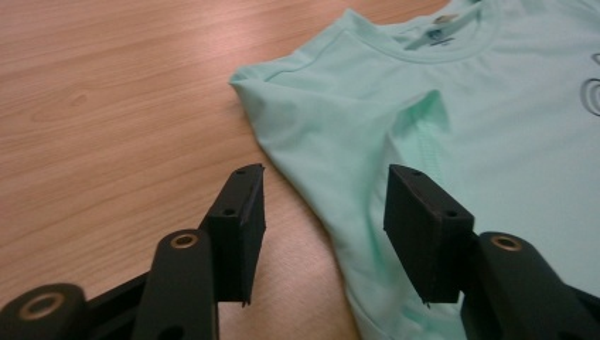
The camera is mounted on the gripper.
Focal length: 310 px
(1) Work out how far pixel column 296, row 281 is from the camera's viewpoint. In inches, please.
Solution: 4.9 in from the camera.
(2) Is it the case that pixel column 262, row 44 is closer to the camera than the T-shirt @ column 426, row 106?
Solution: no
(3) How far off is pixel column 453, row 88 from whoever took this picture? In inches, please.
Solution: Somewhere near 7.5 in.
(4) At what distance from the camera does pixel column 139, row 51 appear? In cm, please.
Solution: The camera is 19.4 cm from pixel column 139, row 51.
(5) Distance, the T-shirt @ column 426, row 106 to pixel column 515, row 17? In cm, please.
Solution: I'd say 13.7 cm.
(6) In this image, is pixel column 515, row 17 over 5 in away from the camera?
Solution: yes
